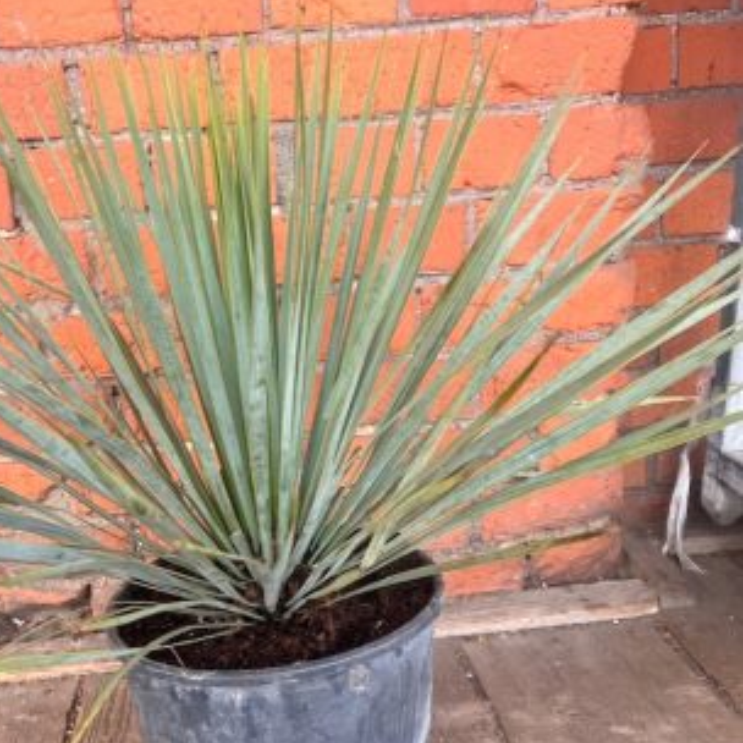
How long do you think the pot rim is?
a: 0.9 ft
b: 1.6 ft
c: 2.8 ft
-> a
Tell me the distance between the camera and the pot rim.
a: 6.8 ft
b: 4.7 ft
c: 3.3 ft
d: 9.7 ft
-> b
